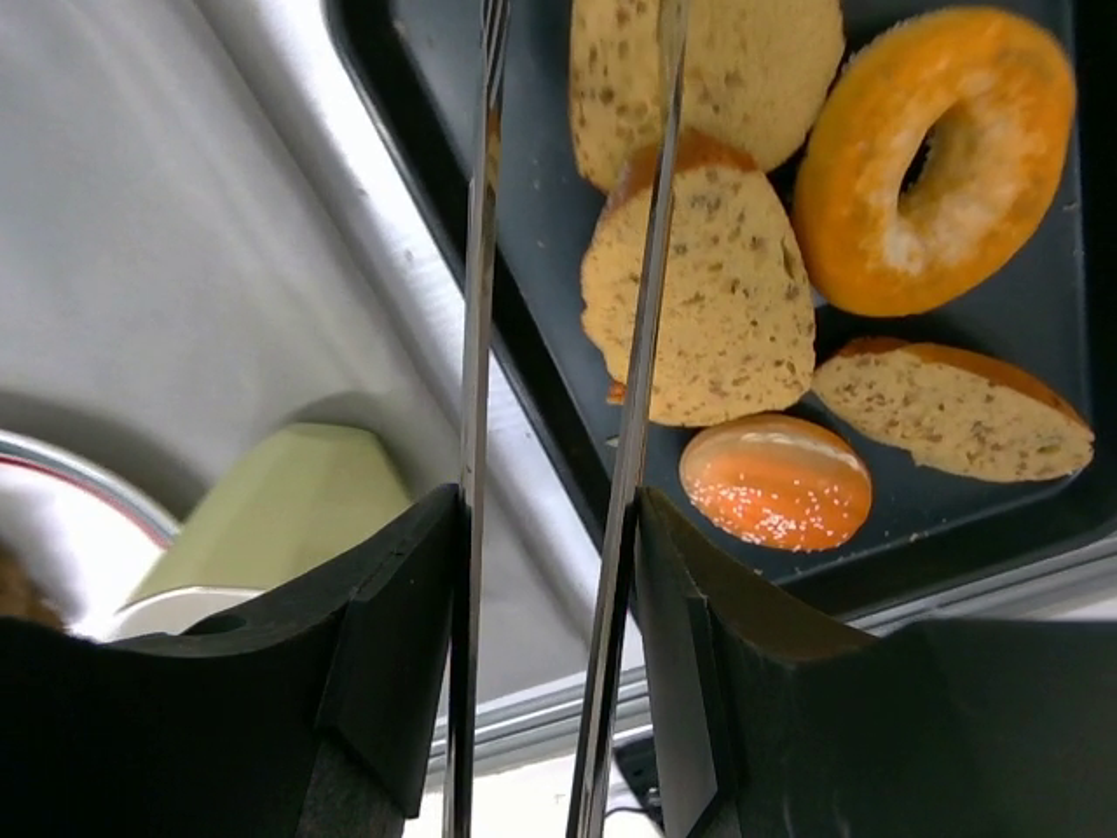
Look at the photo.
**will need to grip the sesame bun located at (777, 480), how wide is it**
Probably around 2.1 inches.

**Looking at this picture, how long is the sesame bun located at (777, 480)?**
My estimate is 3.1 inches.

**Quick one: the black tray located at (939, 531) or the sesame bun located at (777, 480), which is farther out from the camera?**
The black tray, it's more distant.

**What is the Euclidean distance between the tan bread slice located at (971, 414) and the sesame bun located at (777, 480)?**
I get 3.1 inches.

